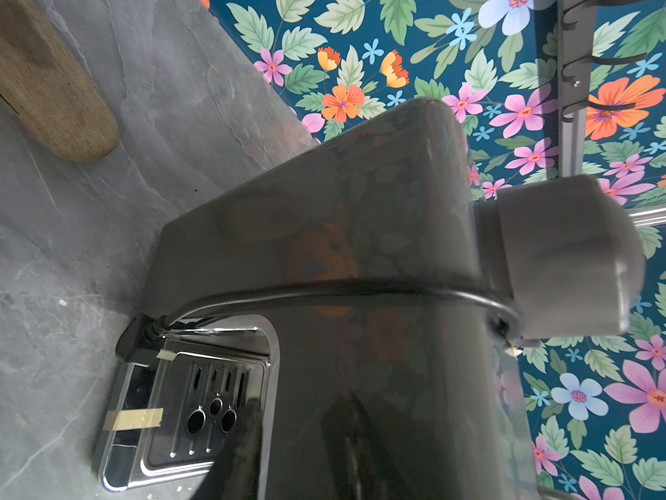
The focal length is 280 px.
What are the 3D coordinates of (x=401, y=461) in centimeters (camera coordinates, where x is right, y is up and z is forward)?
(2.0, -5.8, 8.3)

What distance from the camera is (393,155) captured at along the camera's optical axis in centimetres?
12.6

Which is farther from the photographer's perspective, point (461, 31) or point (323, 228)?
point (461, 31)

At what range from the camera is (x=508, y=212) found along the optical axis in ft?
0.448

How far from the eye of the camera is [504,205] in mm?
139

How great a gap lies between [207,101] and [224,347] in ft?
0.955

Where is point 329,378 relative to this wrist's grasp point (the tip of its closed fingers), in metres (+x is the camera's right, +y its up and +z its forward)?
(0.007, 0.006, 0.011)

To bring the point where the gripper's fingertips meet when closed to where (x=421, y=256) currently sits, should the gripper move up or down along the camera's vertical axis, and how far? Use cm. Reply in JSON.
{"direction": "up", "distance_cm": 4.9}

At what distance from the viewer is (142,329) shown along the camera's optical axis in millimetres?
199

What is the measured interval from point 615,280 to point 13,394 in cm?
34.2

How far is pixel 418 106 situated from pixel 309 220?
0.069 meters

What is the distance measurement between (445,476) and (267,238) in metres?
0.120

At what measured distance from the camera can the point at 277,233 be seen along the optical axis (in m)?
0.150

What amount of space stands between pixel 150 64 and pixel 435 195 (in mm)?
352

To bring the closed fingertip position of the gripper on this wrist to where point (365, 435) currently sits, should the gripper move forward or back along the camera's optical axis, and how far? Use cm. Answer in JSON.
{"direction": "back", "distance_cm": 1.9}

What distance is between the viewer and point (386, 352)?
9.7cm

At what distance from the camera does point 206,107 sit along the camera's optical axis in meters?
0.351

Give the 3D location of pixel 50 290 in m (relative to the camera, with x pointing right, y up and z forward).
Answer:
(-0.218, -0.029, 0.196)

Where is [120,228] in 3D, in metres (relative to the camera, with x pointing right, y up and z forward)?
(-0.199, 0.019, 0.244)

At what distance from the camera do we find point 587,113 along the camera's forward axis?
1.724 feet

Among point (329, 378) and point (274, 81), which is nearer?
point (329, 378)

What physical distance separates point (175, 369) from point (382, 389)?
0.686ft

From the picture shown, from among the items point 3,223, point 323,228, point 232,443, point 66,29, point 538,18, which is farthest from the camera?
point 538,18

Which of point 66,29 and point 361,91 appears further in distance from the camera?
point 361,91

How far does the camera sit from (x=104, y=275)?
227 millimetres

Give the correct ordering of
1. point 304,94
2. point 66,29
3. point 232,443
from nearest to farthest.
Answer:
point 232,443 < point 66,29 < point 304,94

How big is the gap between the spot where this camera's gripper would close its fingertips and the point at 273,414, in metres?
0.027
